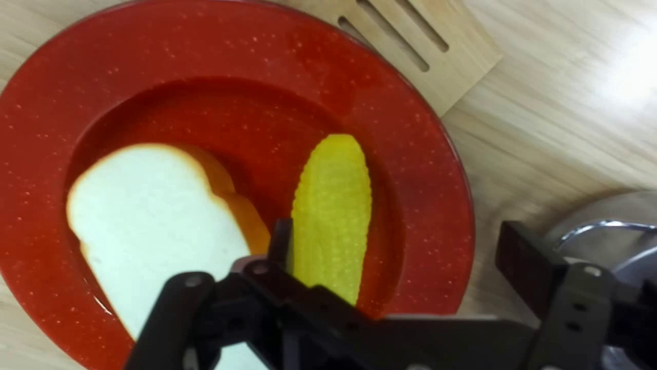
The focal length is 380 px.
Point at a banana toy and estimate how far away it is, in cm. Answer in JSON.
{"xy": [333, 210], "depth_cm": 17.5}
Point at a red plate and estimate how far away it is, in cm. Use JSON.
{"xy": [205, 41], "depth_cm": 16.2}
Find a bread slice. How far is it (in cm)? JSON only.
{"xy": [148, 205], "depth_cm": 18.3}
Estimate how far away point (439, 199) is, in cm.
19.0
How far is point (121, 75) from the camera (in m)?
0.170
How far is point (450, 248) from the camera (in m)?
0.201
